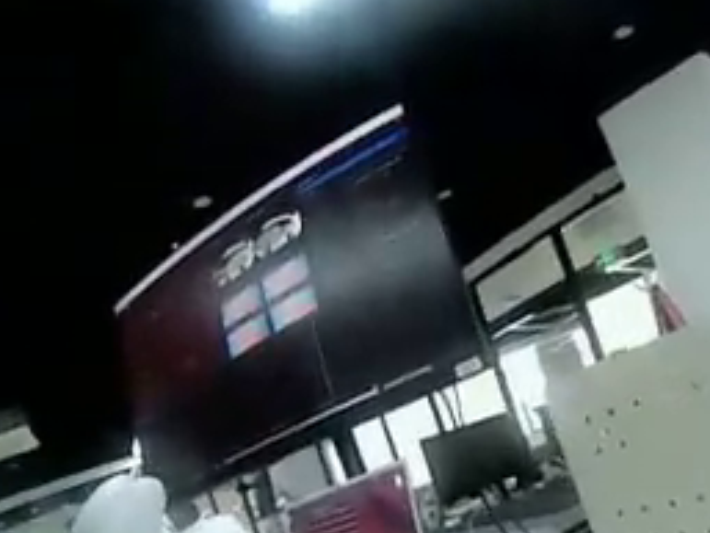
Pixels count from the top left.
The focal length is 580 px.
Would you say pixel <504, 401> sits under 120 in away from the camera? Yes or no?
No.
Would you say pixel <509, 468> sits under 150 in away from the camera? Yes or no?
Yes.
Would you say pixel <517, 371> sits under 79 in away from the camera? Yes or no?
No.
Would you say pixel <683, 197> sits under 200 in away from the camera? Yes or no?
Yes.
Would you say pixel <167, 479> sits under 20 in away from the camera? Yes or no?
No.
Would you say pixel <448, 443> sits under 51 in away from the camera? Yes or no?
No.
